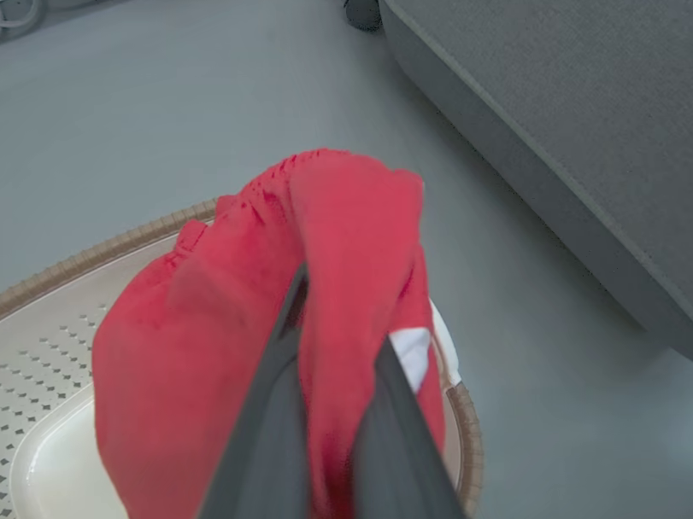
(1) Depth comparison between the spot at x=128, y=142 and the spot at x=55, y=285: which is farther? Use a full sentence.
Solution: Comparing the spot at x=55, y=285 and the spot at x=128, y=142, the more distant object is the spot at x=128, y=142.
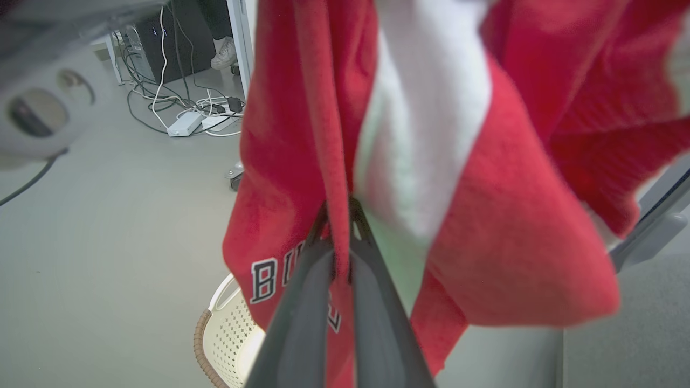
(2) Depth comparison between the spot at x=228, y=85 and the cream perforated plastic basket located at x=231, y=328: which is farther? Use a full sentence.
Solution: Comparing the cream perforated plastic basket located at x=231, y=328 and the spot at x=228, y=85, the more distant object is the spot at x=228, y=85.
